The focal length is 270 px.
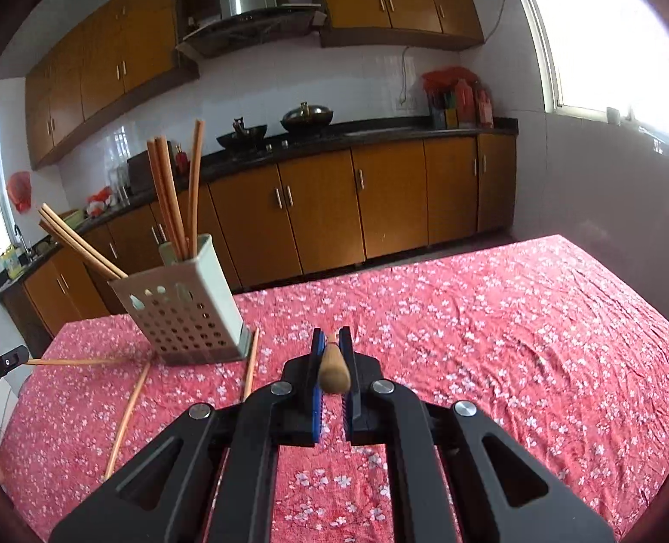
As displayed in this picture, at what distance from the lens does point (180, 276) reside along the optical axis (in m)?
0.23

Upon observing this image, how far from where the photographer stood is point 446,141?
50.55 inches

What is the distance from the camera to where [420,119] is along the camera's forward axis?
1713mm

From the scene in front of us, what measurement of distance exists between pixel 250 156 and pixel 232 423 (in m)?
1.49

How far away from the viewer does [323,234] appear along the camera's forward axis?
4.803 feet

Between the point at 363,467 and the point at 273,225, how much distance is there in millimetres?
1328

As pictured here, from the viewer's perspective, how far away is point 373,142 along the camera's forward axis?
4.098ft

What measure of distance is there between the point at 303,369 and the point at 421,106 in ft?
7.06

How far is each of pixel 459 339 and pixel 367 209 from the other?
1.23m

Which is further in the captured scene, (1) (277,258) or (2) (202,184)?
(1) (277,258)

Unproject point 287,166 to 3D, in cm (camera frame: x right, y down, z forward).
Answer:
(-23.3, -52.7, 124.6)

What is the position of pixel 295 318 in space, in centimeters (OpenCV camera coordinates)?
(-5.2, 6.3, 35.2)

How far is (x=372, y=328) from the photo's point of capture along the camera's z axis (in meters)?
0.32

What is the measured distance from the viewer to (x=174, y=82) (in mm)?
1197

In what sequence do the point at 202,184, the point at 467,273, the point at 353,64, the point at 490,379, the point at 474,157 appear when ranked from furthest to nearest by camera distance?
the point at 353,64 → the point at 474,157 → the point at 202,184 → the point at 467,273 → the point at 490,379

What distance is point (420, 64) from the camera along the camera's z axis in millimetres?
1491

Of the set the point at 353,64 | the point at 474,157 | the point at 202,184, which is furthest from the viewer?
the point at 353,64

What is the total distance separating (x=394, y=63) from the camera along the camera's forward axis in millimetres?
1479

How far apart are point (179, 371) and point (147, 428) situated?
95 mm

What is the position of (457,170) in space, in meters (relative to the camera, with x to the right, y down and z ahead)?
(0.732, -0.601, 1.380)

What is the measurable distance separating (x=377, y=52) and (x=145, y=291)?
6.807ft

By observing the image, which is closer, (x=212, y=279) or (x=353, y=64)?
(x=212, y=279)

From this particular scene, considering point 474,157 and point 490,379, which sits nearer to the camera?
point 490,379
